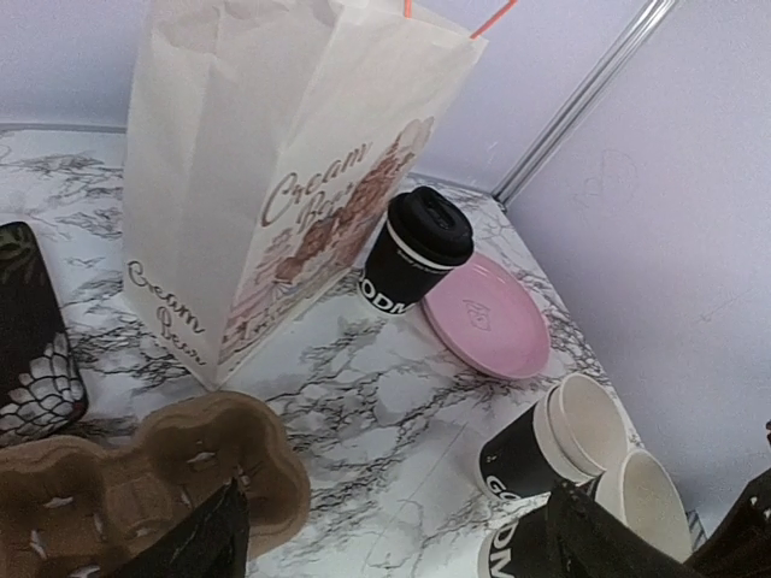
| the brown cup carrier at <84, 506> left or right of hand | Left. |
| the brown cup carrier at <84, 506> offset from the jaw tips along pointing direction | 4.8 cm. |
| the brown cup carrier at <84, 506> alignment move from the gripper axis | 19.7 cm to the left, 11.0 cm down. |
